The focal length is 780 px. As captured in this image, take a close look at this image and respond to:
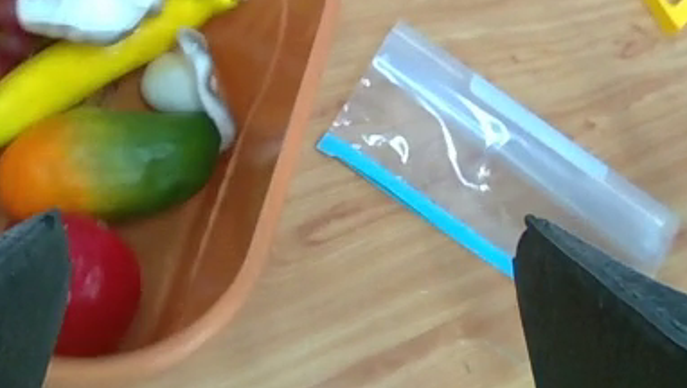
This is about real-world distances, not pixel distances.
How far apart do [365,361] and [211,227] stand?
14.6 cm

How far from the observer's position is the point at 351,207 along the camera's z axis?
0.54 meters

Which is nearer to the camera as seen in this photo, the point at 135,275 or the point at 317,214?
the point at 135,275

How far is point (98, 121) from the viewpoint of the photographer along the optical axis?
0.40 m

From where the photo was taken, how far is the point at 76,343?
0.34 meters

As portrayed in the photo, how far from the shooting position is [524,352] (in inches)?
21.43

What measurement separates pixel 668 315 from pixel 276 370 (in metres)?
0.39

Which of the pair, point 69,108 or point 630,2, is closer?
point 69,108

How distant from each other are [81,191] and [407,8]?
13.33 inches

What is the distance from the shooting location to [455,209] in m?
0.57

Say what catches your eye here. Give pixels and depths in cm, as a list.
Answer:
- red round fruit (98, 281): 34.8 cm

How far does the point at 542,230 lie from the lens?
139 millimetres

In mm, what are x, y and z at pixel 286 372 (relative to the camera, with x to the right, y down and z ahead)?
(-35, 106, 472)

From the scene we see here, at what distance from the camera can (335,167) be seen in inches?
21.30

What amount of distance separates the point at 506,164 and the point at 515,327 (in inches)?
5.00

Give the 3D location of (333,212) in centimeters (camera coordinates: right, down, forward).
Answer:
(-0.8, 1.2, 52.7)

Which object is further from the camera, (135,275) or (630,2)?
(630,2)

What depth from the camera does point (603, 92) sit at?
680mm
